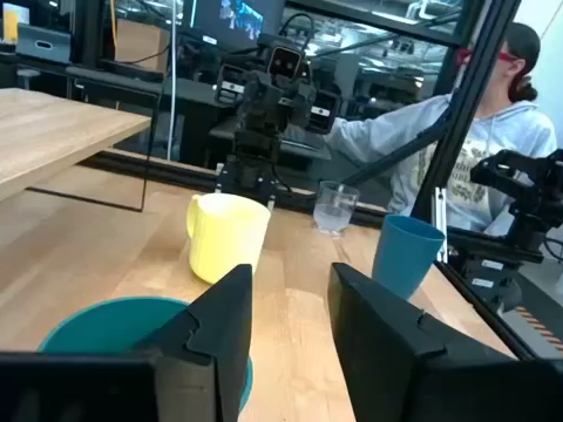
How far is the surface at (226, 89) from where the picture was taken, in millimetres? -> 543 mm
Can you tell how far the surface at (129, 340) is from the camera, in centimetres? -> 18.7 cm
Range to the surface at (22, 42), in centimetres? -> 170.5 cm
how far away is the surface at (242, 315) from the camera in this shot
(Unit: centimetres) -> 8.0 cm
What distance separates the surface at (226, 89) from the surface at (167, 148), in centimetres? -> 69.1 cm
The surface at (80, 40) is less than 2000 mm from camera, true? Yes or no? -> Yes
